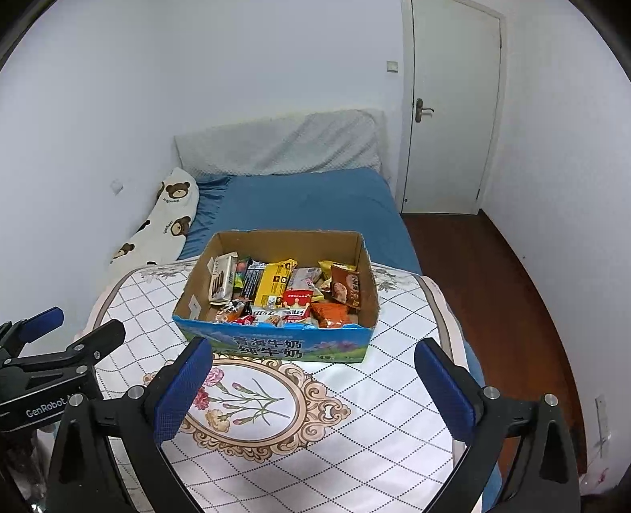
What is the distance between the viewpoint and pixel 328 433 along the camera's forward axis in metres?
0.328

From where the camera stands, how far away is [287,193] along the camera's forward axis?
4.835 feet

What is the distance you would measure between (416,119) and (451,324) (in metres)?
1.581

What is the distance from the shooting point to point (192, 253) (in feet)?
3.718

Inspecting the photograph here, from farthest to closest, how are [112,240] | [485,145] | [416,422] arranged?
[485,145] > [112,240] > [416,422]

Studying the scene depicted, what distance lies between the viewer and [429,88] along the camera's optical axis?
1291mm

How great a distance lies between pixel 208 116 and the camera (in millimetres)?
1422

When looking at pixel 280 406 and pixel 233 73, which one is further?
pixel 233 73

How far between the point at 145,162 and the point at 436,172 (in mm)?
2116

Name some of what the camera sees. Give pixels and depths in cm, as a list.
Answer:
- yellow pack (274, 283): 49.6 cm
- cloth (354, 397): 36.3 cm

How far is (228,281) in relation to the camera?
18.38 inches

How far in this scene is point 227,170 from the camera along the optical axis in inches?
65.40

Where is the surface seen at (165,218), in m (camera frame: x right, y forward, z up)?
(-0.857, 1.225, 0.230)

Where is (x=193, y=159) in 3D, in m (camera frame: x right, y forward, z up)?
(-0.901, 1.587, 0.736)

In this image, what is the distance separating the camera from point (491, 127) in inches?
55.62

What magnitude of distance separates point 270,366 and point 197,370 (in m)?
0.341

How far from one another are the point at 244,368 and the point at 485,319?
4.727 feet

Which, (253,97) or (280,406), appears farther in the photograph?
(253,97)
